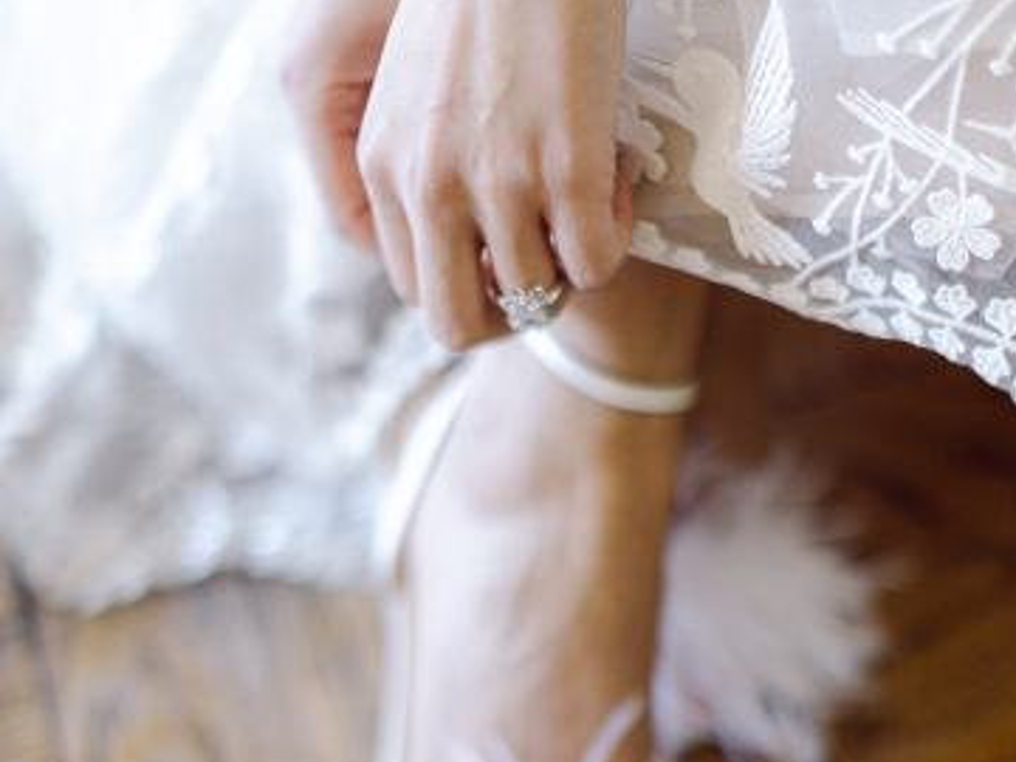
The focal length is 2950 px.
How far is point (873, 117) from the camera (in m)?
0.72
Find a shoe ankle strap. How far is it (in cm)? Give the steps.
Location: (608, 382)
Endpoints: (517, 340), (690, 410)
Span in the image = √((690 - 517)² + (410 - 340)²) = 187 px
Physical span ≈ 5.4 cm
Depth = focal length · physical span / span in the image = 2950 · 5.4 / 187 = 85.2 cm
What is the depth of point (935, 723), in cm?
91.5
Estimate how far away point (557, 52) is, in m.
0.71
